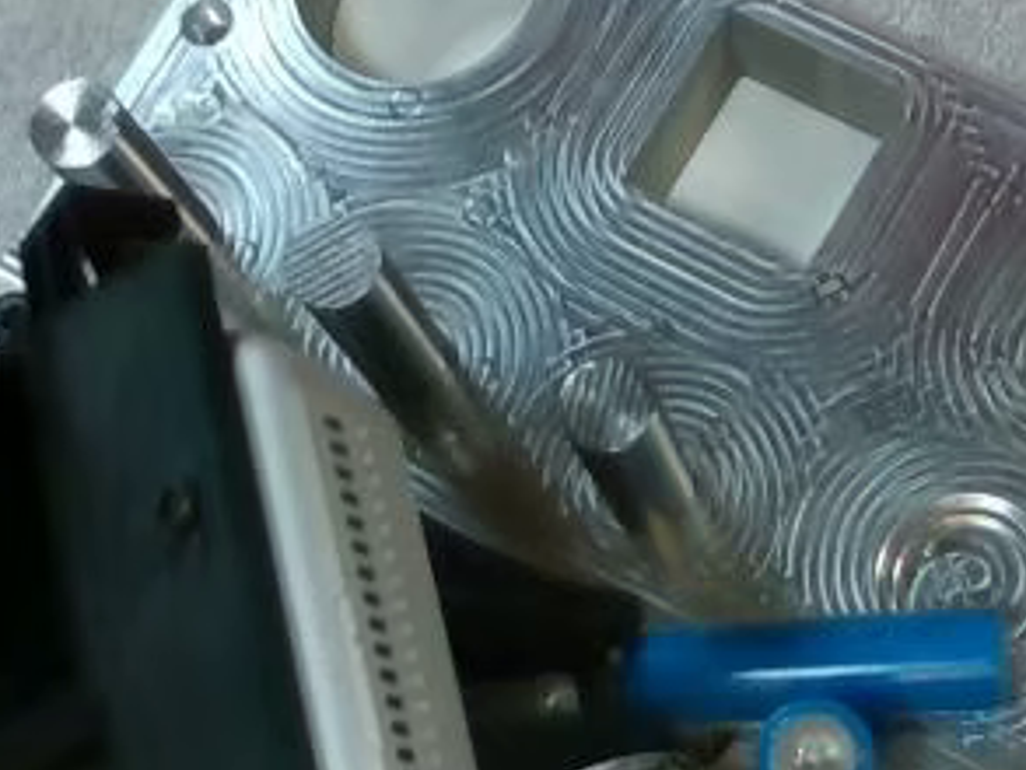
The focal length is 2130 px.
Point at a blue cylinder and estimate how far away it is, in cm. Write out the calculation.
Pixel: (877, 663)
Endpoints: (624, 682), (1005, 657)
Apparent size = sqrt((1005 - 624)^2 + (682 - 657)^2) = 382 px
True size ≈ 6.3 cm
Depth = focal length * true size / apparent size = 2130 * 6.3 / 382 = 35.1 cm
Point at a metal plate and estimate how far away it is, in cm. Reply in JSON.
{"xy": [877, 435], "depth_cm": 38.3}
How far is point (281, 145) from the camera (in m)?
0.414
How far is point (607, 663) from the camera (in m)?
0.352
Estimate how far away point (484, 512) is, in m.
0.391
